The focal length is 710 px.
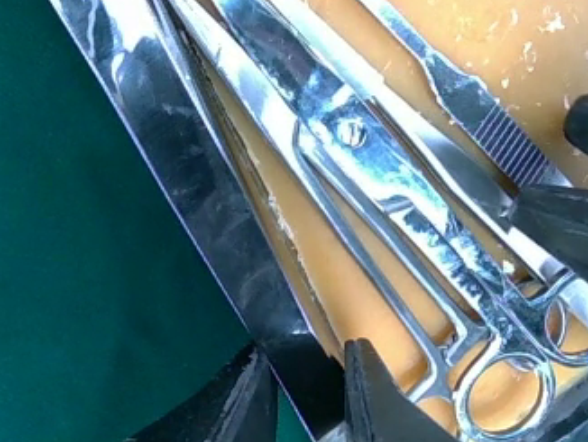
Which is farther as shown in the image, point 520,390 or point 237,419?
point 520,390

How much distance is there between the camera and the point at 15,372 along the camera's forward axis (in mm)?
133

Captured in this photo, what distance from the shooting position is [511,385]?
0.555 feet

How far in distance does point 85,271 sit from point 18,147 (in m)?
0.025

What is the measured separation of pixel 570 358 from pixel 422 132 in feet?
0.242

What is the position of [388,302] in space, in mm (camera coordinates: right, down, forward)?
(21, 18, 152)

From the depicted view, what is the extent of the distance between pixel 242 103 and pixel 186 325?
0.046m

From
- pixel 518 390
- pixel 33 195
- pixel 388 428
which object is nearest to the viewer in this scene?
pixel 388 428

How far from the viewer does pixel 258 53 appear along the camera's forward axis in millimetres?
127

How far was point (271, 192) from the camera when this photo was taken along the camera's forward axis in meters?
0.136

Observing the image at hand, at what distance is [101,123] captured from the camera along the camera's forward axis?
0.415 feet

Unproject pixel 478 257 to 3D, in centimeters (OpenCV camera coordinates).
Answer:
(4.1, 0.8, 15.5)

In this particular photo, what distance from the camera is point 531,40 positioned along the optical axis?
0.147 m

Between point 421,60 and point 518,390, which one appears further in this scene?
point 518,390

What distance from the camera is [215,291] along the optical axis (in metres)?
0.144

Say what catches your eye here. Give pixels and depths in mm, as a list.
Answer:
- tray (152,100): 113 mm

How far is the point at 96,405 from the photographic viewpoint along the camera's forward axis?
0.141 m
